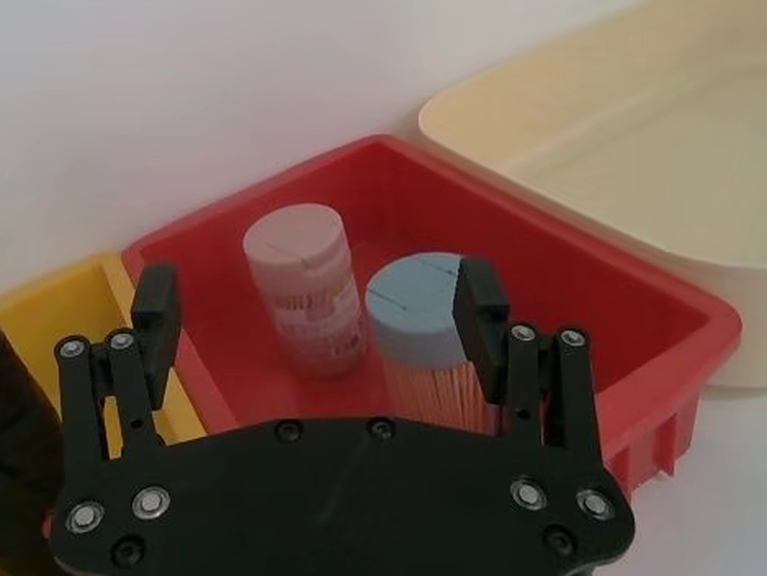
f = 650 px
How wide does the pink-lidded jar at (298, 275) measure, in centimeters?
roughly 4.5 centimeters
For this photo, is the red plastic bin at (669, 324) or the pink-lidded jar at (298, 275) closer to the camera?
the red plastic bin
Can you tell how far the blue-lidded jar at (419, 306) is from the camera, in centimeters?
roughly 24.7 centimeters
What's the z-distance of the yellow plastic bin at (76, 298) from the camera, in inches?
roughly 14.0 inches
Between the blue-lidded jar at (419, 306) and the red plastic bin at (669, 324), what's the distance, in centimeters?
roughly 9.7 centimeters
